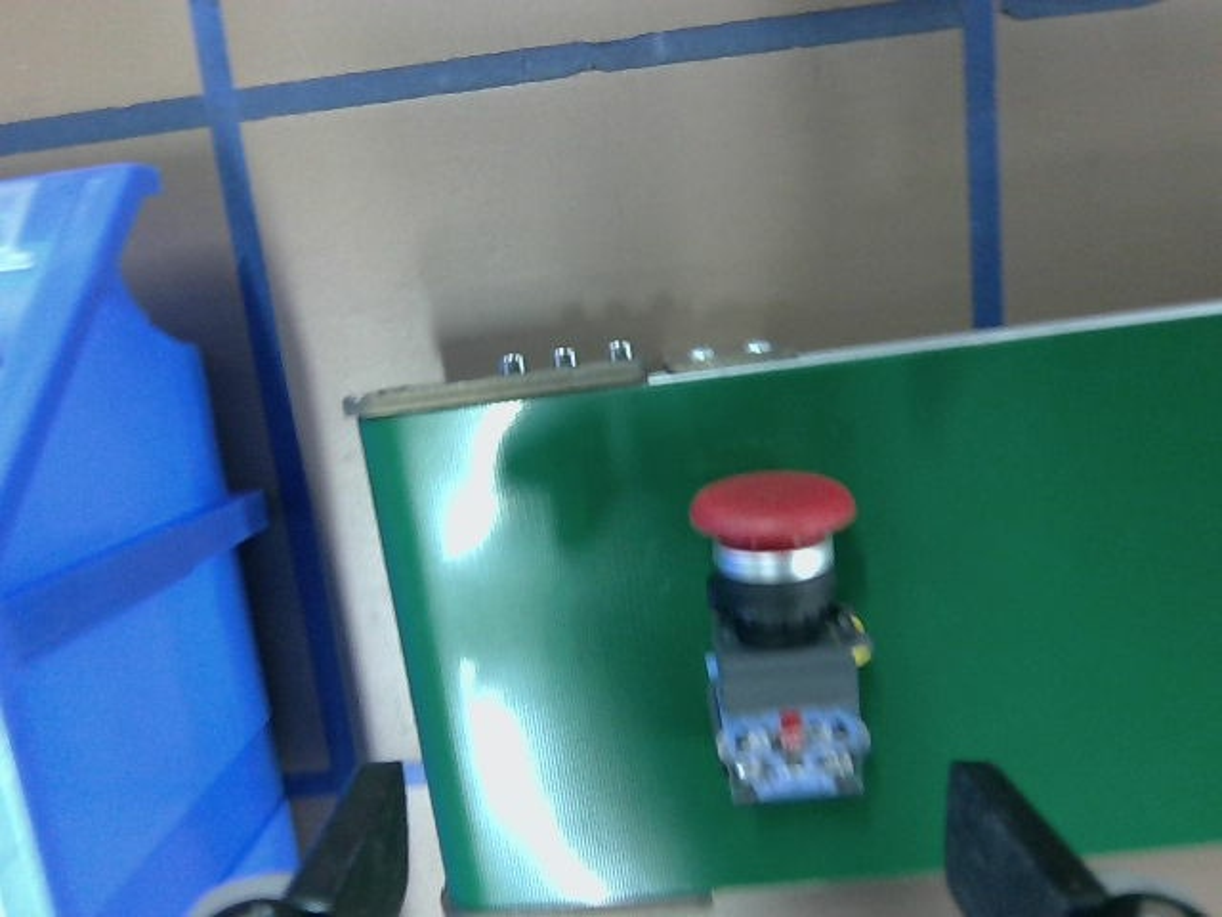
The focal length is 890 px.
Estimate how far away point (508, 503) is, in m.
0.236
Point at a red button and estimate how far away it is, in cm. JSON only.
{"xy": [760, 511], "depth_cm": 22.3}
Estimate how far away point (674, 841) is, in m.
0.252
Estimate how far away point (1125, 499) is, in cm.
23.2
